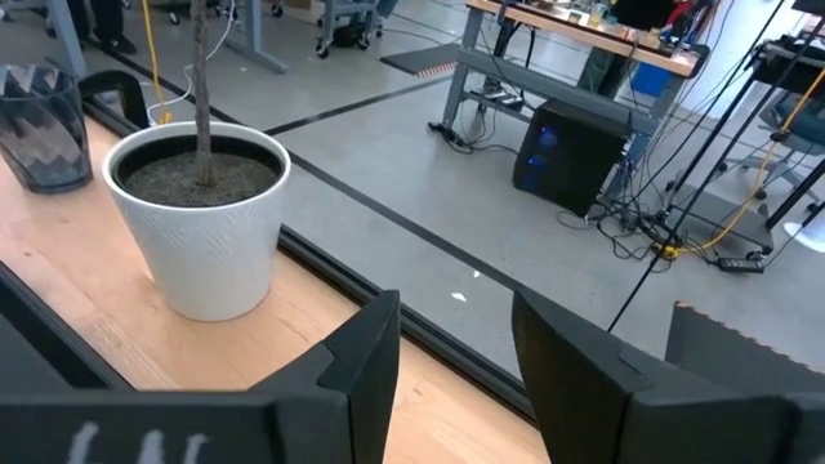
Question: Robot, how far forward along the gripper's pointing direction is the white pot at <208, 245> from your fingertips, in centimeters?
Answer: About 17.6 cm, forward only.

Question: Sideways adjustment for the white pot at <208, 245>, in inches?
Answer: My estimate is 6.2 in left.

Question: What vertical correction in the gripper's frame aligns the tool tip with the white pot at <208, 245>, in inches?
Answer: Move 2.2 in down.

